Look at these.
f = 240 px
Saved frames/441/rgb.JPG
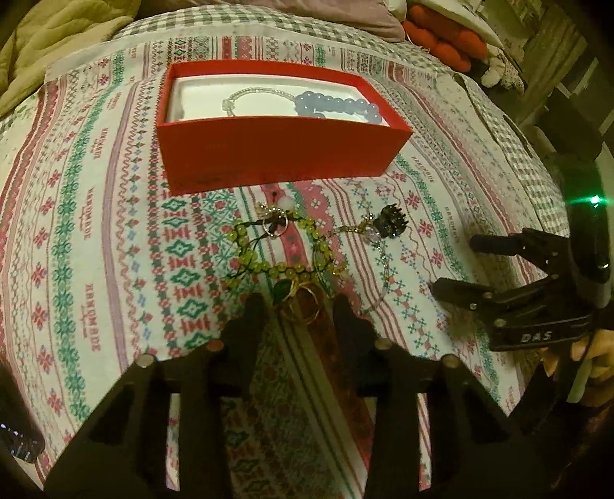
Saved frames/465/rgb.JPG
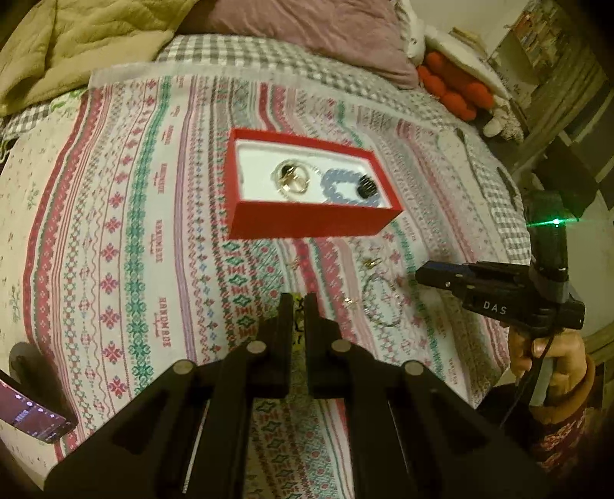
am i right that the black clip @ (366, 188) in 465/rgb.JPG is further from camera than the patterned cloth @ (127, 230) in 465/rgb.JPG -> yes
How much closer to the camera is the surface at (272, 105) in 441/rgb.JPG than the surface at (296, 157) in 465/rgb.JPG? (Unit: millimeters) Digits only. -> 90
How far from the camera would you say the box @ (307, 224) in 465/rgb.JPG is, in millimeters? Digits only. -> 218
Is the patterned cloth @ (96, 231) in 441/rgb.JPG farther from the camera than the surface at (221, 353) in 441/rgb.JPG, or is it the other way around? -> patterned cloth @ (96, 231) in 441/rgb.JPG
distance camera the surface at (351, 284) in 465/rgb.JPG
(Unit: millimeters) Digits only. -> 237
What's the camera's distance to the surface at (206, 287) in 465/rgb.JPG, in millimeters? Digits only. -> 180
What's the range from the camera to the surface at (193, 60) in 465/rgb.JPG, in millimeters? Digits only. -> 279
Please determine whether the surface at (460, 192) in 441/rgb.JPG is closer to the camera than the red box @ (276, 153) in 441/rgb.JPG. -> no
